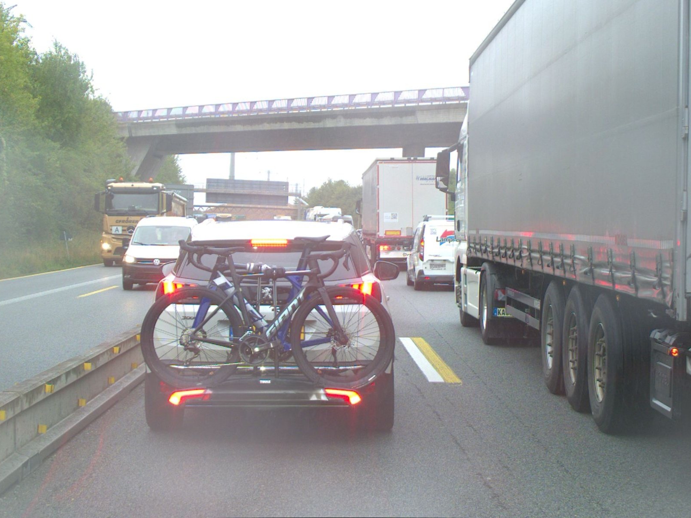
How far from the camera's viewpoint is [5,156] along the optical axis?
53.7 m

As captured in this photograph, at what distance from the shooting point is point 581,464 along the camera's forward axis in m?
9.92

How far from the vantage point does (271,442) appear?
9.45 metres

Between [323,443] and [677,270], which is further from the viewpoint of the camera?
[323,443]

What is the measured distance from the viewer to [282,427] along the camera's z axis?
944 centimetres

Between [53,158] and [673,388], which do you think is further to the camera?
[53,158]

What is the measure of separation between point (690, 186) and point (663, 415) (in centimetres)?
124

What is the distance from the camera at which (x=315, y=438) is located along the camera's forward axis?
9.48 meters

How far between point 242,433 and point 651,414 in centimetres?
273

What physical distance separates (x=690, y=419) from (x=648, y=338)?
49 centimetres

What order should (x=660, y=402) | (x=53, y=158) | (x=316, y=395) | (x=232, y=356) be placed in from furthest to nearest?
1. (x=53, y=158)
2. (x=232, y=356)
3. (x=316, y=395)
4. (x=660, y=402)

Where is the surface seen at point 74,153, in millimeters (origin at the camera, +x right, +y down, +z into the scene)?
(-13352, -5131, 72635)

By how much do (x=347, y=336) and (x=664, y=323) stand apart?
7.29ft

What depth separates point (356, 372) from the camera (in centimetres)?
951

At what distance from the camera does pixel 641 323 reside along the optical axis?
26.3 ft

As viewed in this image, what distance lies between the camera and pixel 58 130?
228 ft

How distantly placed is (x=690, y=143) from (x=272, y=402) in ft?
10.4

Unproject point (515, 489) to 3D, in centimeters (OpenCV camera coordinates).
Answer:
(101, 136, 877)

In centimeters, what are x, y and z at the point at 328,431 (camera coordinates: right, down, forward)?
(-11, 110, 944)

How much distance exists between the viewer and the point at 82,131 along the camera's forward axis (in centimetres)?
7976

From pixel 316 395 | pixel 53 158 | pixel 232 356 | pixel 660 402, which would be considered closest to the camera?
pixel 660 402

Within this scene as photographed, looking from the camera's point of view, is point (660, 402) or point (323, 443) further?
point (323, 443)

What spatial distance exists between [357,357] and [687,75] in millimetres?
2939
